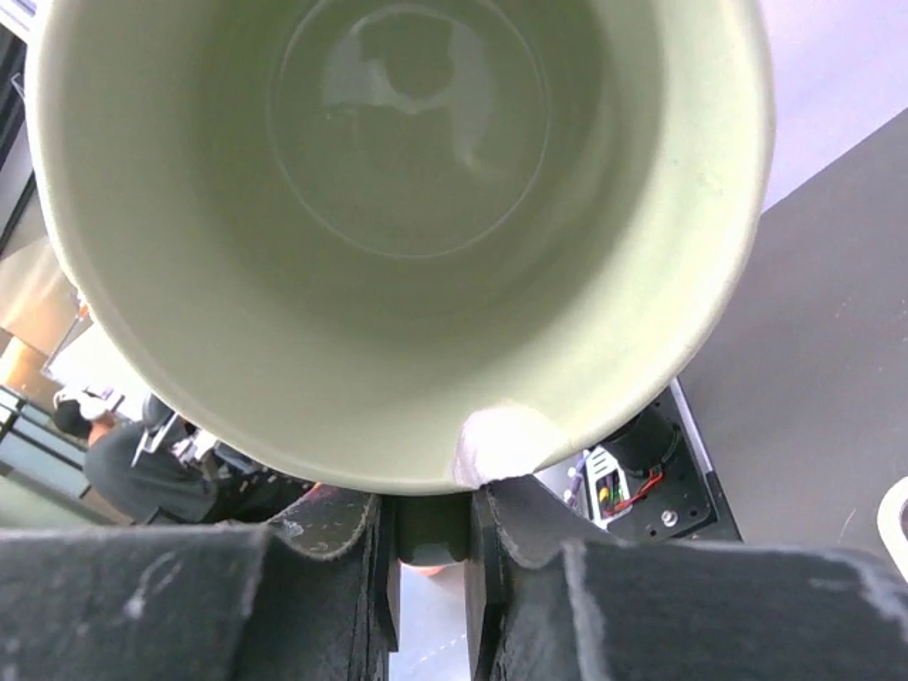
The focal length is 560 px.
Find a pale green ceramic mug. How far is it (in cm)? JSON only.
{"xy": [407, 244], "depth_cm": 13.5}
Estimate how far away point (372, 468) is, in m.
0.09
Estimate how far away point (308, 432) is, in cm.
9.5
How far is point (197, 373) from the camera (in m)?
0.09
